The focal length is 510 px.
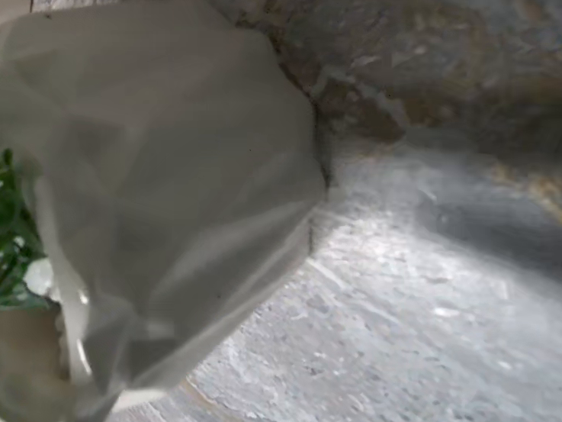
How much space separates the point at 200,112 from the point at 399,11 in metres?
0.05

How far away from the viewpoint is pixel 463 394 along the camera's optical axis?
145 mm

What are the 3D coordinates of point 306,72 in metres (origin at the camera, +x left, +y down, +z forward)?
(-0.005, -0.032, 0.135)

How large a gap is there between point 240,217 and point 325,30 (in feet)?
0.16

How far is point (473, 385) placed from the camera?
0.14 m

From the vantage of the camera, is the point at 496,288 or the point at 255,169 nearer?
the point at 255,169

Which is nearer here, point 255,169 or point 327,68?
point 255,169

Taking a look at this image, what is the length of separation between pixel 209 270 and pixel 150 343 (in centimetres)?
1.9

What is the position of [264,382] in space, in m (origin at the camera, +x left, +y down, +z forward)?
(0.007, 0.052, 0.174)

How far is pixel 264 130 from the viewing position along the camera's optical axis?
118mm

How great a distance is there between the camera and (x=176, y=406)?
0.20m

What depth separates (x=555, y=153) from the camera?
0.12 metres

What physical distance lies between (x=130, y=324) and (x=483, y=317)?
0.09 m

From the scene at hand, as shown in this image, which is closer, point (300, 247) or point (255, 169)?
point (255, 169)

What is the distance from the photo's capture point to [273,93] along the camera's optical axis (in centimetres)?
12.6

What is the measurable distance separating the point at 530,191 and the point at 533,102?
0.055 ft

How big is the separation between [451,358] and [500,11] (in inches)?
2.87

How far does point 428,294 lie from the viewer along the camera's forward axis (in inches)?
5.53

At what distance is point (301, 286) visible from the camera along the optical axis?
0.15 meters

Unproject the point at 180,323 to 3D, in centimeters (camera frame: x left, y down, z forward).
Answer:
(1.9, 2.0, 9.4)

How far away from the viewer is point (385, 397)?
0.509 ft
